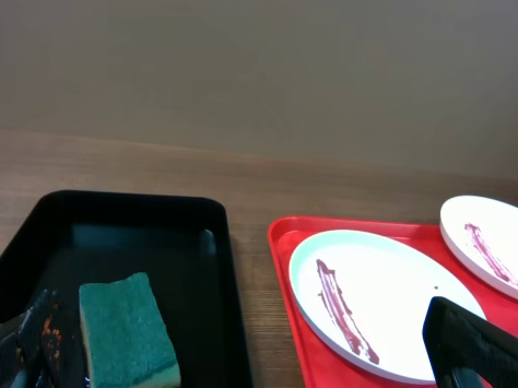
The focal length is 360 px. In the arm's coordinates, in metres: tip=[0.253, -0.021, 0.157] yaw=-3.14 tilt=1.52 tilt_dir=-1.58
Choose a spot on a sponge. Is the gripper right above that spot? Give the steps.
Sponge: at (132, 361)
Where the gripper would land: below the image
Gap right in the image ≈ -0.052 m
Gap up in the image ≈ 0.076 m
Image right, in the arm's axes = (cos(yaw), sin(yaw)) = (cos(-3.14), sin(-3.14)) = (-1.000, -0.002)
Image up, in the arm's axes = (-sin(yaw), cos(yaw)) = (0.002, -1.000)
Move = gap right × image right + gap up × image up = -0.052 × (-1.000, -0.002) + 0.076 × (0.002, -1.000) = (0.052, -0.076) m
Target = tip + move = (0.253, -0.021) + (0.052, -0.076) = (0.305, -0.097) m
Length of the move = √(0.052² + (-0.076)²) = 0.092 m
Lined up (within 0.02 m)? 0.092 ≥ 0.02, so no
